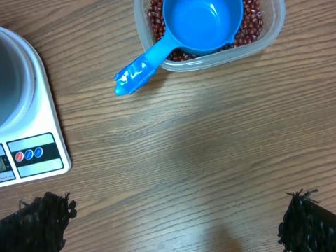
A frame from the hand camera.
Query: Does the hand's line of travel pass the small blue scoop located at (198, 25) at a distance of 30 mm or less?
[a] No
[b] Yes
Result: a
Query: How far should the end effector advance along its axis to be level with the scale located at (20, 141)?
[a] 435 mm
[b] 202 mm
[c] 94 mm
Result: b
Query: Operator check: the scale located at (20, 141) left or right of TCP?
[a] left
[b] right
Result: a
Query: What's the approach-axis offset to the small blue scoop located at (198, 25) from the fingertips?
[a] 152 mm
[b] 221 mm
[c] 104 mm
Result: b
